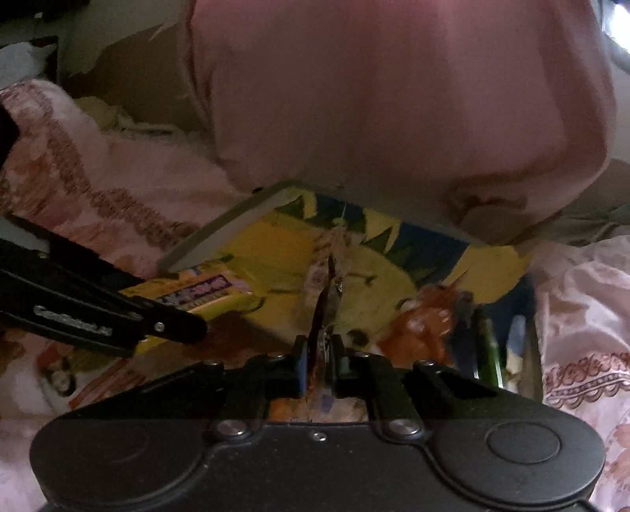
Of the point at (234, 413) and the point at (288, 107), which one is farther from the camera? point at (288, 107)
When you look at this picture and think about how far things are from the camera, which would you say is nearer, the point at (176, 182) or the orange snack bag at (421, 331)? orange snack bag at (421, 331)
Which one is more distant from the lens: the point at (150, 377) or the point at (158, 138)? point at (158, 138)
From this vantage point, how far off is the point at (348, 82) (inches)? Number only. 18.2
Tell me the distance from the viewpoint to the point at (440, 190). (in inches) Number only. 20.5
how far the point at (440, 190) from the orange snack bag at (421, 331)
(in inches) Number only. 15.3
